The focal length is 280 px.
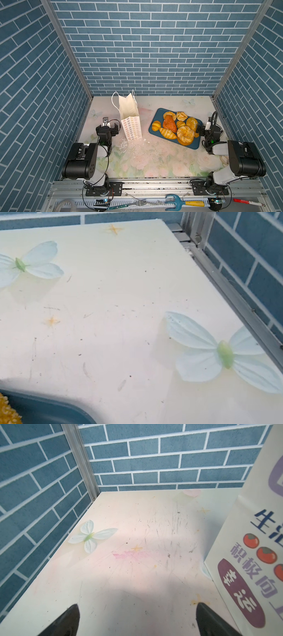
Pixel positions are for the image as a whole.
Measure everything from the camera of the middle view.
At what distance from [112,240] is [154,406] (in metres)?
0.243

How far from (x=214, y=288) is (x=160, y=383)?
0.143 m

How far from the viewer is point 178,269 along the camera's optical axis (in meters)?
0.349

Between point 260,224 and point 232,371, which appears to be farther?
point 260,224

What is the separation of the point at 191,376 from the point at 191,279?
0.132 metres

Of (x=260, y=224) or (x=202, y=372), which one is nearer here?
(x=202, y=372)

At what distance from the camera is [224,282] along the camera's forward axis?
14.10 inches

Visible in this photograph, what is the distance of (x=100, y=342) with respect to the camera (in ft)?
0.804

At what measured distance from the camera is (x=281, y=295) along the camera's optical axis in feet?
1.160

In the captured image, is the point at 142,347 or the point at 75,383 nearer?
the point at 75,383

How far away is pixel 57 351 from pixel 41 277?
108 millimetres

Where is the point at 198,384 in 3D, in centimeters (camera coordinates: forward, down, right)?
(23.0, 5.1, 4.5)

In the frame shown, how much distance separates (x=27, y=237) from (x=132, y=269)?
14.9 cm

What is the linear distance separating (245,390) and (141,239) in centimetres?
23.6

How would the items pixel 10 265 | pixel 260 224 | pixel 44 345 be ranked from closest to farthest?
pixel 44 345 < pixel 10 265 < pixel 260 224

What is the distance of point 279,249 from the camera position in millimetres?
356

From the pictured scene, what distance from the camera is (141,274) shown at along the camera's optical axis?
1.086 ft

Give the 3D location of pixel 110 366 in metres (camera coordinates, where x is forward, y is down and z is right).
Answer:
(0.227, 0.039, -0.026)

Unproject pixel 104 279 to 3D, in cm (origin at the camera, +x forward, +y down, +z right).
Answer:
(31.6, -3.8, -4.3)

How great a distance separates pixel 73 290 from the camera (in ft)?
0.968

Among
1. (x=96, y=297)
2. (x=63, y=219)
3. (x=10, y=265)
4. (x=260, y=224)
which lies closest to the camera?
(x=96, y=297)

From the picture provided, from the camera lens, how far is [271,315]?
370 millimetres

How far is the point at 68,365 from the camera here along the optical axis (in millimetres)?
220
